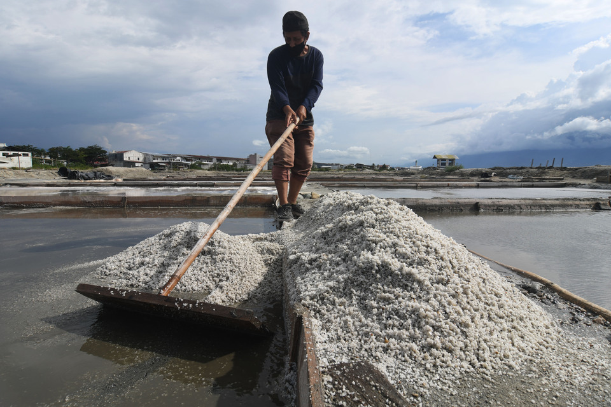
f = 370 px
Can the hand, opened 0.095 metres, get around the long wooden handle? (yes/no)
Yes
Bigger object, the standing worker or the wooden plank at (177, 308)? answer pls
The standing worker, at its longest.
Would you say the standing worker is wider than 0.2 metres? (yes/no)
Yes
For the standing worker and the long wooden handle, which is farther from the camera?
the standing worker
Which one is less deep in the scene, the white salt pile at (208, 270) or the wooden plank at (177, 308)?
The wooden plank is closer to the camera.
